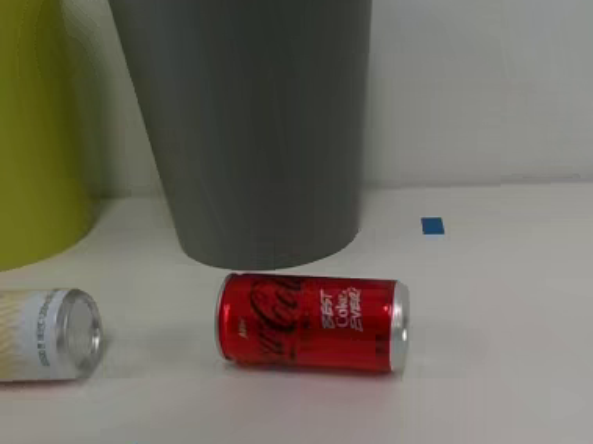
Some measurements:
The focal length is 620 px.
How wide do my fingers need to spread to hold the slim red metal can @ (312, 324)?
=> 53 millimeters
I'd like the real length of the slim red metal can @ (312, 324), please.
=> 107 millimeters
